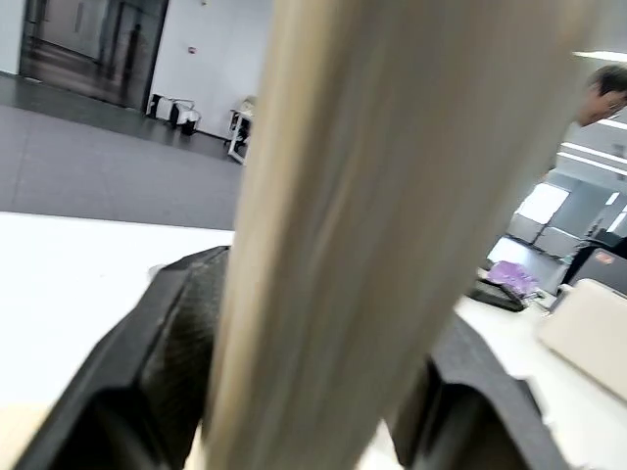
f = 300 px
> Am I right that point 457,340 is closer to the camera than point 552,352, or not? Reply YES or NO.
YES.
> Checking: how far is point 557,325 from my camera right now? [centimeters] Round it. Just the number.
64
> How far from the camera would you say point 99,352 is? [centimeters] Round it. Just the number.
6
